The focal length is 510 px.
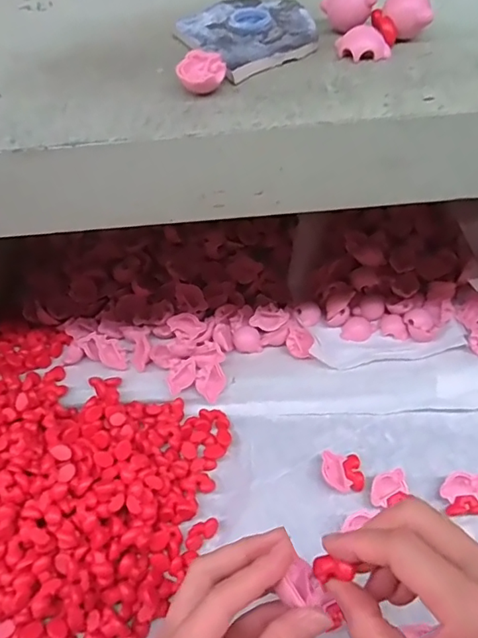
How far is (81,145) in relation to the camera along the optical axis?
0.947 ft

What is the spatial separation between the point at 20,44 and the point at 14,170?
14.3 centimetres

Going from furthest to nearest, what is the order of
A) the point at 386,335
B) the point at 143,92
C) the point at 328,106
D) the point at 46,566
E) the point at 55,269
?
1. the point at 55,269
2. the point at 386,335
3. the point at 46,566
4. the point at 143,92
5. the point at 328,106

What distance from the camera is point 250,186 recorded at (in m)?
0.311

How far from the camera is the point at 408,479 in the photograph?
1.445ft

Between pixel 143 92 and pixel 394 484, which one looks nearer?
pixel 143 92

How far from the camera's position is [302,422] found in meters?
0.483

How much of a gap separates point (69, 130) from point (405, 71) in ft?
0.665

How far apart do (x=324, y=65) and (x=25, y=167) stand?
191 millimetres

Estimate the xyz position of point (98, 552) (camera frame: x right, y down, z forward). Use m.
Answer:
(-0.107, 0.179, 0.387)

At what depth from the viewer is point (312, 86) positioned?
0.990ft

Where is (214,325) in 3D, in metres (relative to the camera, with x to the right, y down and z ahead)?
(-0.025, 0.007, 0.519)

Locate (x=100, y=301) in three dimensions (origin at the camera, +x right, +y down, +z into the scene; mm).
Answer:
(-151, -19, 556)

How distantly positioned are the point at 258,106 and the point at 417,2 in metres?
0.122

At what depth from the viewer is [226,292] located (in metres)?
0.543

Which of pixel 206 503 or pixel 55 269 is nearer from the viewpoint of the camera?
pixel 206 503

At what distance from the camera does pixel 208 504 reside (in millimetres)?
440

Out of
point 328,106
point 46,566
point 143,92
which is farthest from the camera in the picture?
point 46,566

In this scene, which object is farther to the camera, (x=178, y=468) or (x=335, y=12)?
(x=178, y=468)

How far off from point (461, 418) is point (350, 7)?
13.87 inches

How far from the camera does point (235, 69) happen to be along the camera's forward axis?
31.0 cm

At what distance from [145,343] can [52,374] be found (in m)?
0.100

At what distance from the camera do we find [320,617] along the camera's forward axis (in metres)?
0.231
